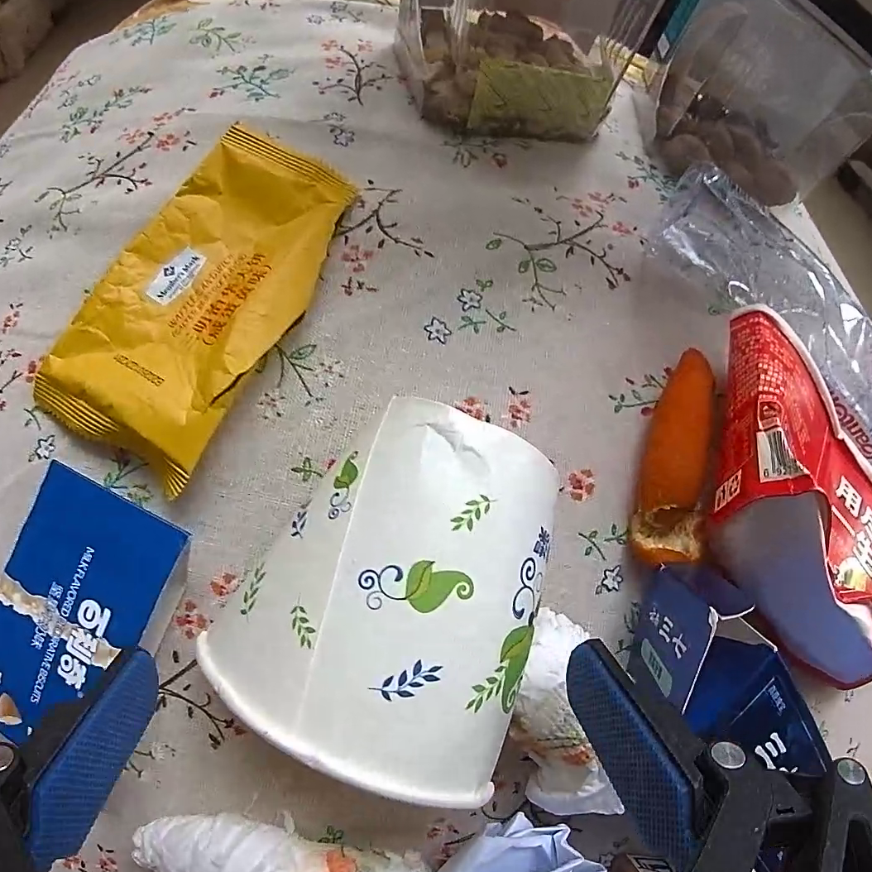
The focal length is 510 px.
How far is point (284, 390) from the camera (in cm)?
15.7
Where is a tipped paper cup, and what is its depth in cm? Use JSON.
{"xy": [398, 607], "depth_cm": 9.8}
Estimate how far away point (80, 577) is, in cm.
13.0
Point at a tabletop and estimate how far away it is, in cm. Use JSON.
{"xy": [456, 293], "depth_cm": 16.5}
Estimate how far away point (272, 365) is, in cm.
15.7
